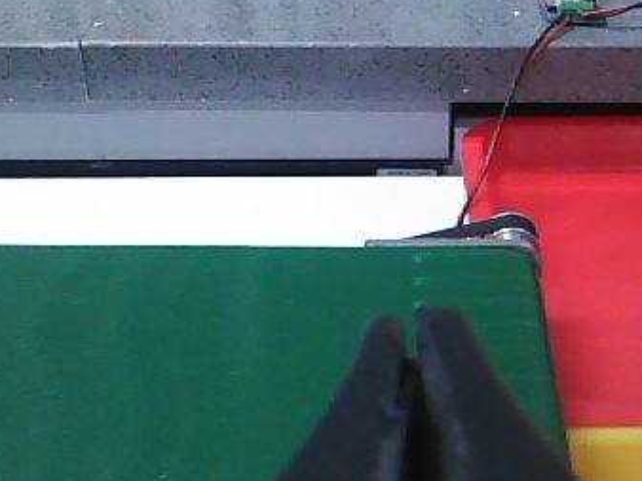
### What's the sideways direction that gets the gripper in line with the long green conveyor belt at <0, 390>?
Left

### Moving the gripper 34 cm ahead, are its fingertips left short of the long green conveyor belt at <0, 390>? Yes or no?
No

